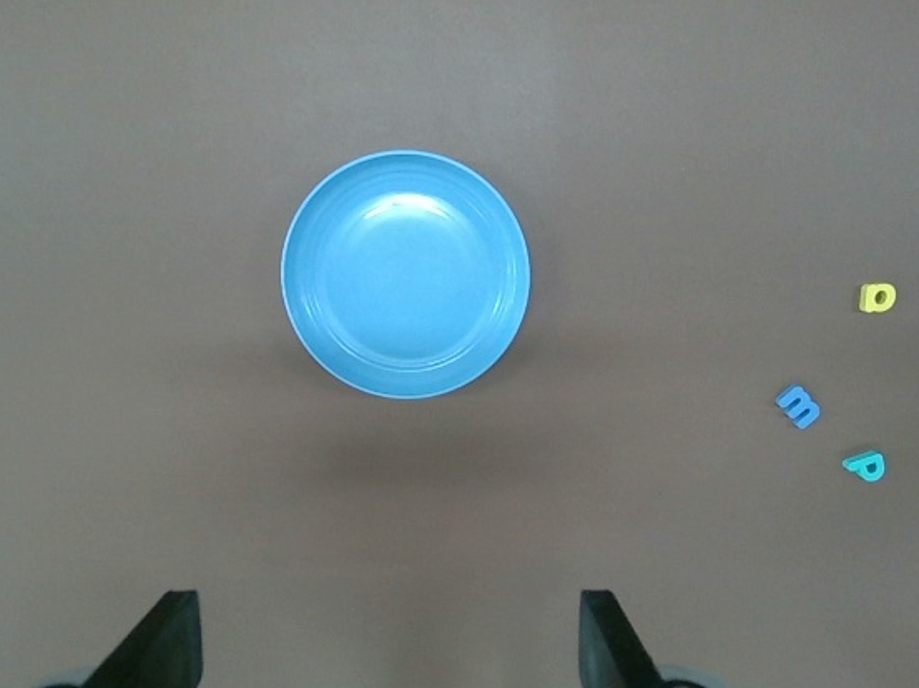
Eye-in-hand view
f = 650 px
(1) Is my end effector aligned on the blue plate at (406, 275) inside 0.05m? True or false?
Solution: False
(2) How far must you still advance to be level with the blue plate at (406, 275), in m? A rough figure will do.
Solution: Approximately 0.38m
